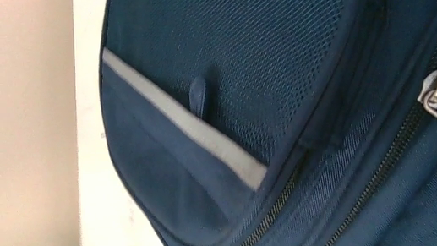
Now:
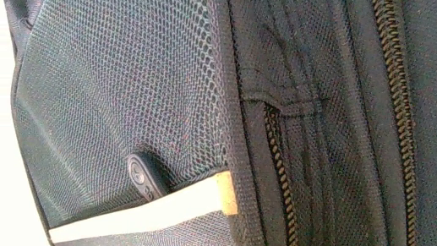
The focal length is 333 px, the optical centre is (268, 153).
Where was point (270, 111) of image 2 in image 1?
moved
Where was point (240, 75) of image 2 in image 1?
moved
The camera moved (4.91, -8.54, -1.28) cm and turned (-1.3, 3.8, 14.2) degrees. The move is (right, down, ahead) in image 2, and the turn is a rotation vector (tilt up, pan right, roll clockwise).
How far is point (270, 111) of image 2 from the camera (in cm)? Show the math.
Same point in image 1: it moved, so can't triangulate
Depth by eye ~ 8.1 cm
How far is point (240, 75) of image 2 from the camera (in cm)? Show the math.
Same point in image 1: it moved, so can't triangulate
Depth by eye ~ 7.6 cm
